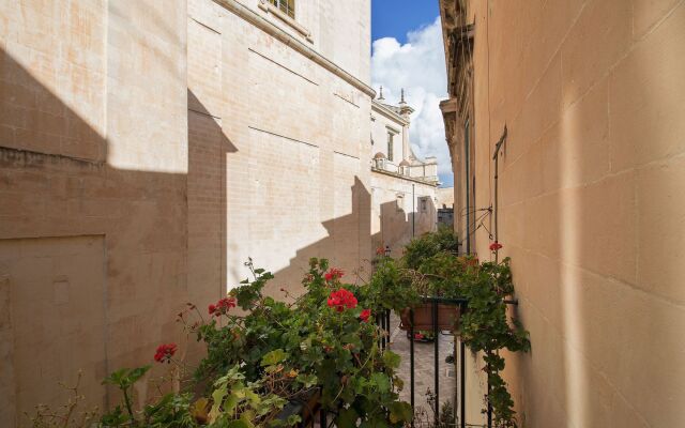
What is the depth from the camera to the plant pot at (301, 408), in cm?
166.8
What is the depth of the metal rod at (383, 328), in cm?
270.6
